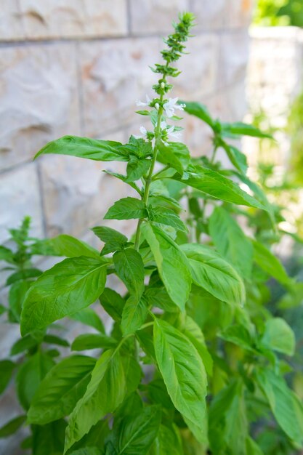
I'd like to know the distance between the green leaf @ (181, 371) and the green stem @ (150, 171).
16.1cm
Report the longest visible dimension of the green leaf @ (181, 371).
9.6cm
